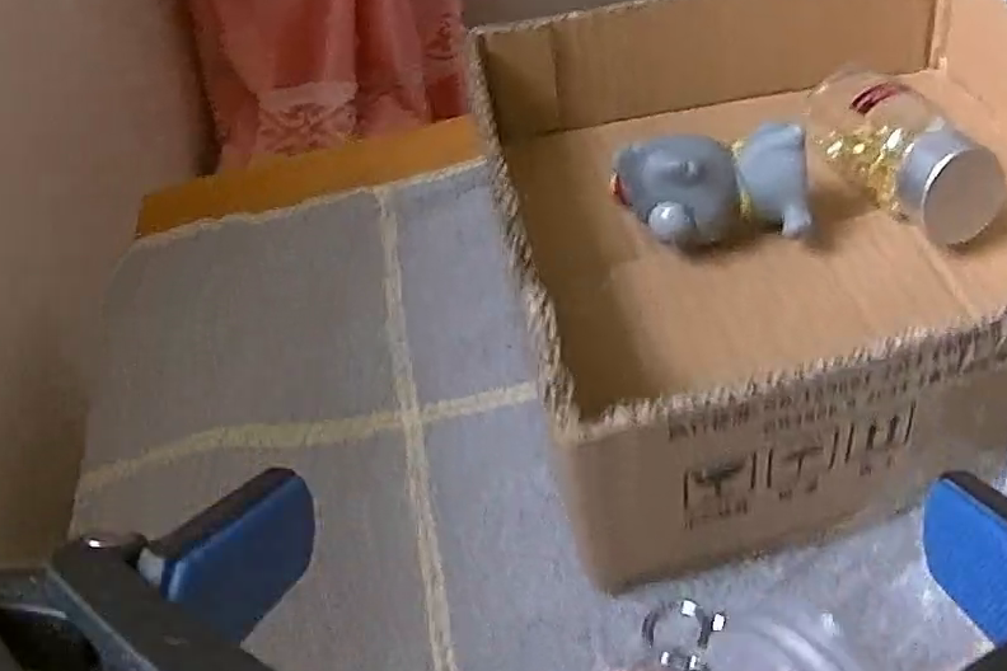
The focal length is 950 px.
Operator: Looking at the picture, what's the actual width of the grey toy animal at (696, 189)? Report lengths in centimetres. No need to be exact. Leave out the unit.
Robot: 4
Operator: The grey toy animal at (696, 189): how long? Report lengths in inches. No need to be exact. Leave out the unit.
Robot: 3
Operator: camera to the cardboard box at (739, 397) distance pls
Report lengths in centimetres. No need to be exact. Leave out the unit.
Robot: 22
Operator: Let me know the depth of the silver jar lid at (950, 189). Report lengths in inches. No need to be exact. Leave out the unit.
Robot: 13
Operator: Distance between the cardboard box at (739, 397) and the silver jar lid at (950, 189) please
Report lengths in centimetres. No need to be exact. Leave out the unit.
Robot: 15
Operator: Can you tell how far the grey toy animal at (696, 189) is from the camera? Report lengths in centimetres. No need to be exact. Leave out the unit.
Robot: 33
